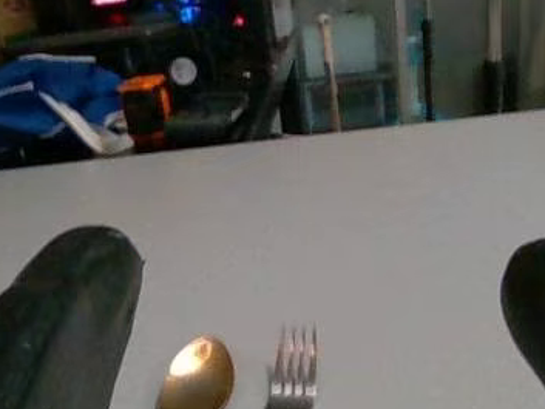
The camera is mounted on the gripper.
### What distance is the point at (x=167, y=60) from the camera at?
118.9 cm

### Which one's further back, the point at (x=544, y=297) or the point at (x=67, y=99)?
the point at (x=67, y=99)

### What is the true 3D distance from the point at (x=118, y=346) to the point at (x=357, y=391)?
25.4 cm

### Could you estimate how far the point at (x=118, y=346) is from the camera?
9.8 cm

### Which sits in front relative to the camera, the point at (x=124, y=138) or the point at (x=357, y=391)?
the point at (x=357, y=391)

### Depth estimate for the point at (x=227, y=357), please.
35.4 cm

